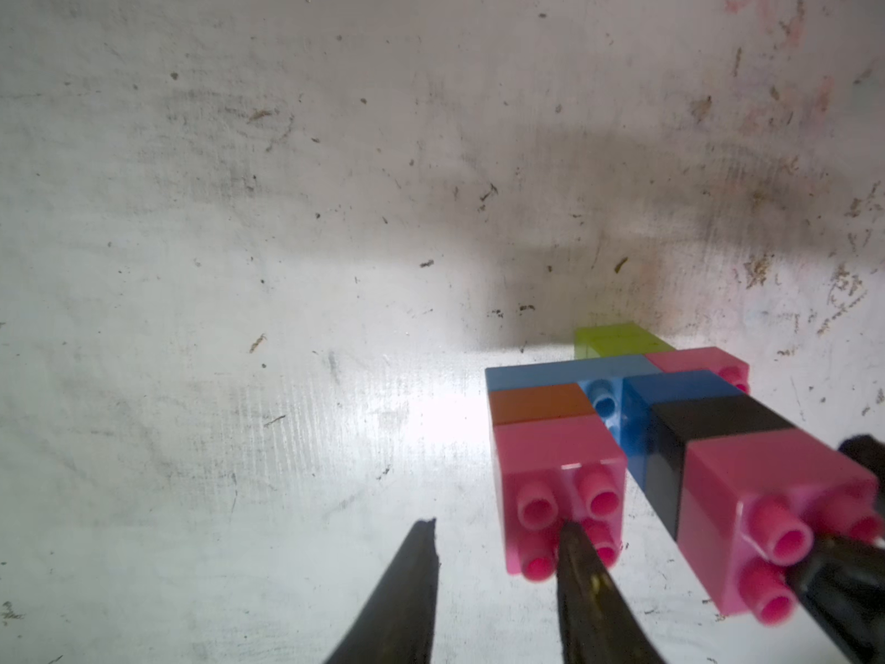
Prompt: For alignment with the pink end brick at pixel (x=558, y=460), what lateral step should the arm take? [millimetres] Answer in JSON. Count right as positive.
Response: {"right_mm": 15}

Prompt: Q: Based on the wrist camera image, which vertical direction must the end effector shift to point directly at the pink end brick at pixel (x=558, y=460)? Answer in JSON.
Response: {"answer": "up"}

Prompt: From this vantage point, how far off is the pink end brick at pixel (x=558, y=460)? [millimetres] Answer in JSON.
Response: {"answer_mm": 90}

